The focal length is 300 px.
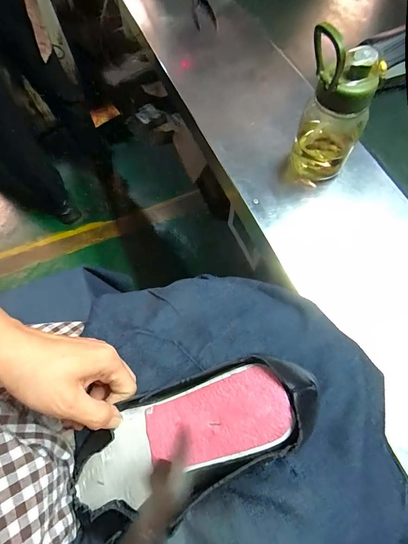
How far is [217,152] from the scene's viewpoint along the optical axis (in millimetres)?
528

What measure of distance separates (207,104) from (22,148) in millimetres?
1012

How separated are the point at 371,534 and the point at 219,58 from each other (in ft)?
6.110

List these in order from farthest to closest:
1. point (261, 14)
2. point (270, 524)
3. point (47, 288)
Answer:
point (261, 14), point (47, 288), point (270, 524)

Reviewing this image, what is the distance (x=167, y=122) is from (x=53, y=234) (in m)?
0.778

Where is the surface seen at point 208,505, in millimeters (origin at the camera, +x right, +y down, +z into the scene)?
(4, 203, 263)

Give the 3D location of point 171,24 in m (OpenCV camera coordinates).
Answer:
(-0.144, -1.109, 1.358)

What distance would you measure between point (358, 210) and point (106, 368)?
1.502 ft

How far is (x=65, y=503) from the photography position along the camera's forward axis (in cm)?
28.7

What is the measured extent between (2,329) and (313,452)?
287mm

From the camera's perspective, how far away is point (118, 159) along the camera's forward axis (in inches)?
60.59

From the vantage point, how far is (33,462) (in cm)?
25.1

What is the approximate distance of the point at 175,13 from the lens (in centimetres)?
123.8

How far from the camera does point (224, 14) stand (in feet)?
3.927

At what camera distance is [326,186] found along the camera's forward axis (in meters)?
0.501

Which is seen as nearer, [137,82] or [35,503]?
[35,503]

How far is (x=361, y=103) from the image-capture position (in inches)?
14.97

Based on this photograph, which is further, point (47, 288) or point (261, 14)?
point (261, 14)

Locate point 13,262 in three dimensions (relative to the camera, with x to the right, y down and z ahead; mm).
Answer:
(-785, -41, 1249)

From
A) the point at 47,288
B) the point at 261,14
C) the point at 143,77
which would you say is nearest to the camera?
the point at 47,288

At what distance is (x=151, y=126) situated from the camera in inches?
60.32

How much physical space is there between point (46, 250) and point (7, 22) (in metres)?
0.769
